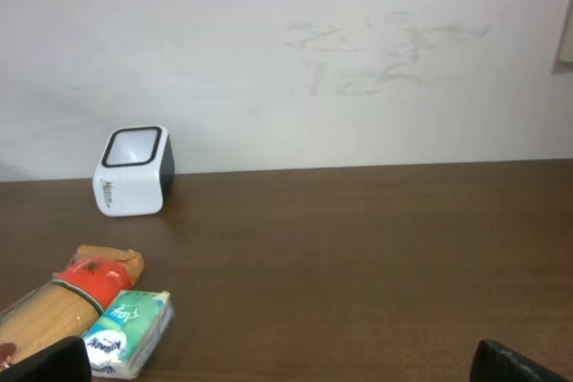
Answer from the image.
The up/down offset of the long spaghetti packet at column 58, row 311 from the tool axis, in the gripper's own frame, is 137 millimetres down.
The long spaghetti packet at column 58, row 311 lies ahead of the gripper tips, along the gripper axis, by 190 millimetres.
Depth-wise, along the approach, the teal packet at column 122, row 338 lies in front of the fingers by 161 millimetres.
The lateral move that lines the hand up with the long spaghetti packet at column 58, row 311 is 186 millimetres to the left.
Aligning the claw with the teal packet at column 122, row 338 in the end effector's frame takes 121 millimetres to the left and 139 millimetres down.
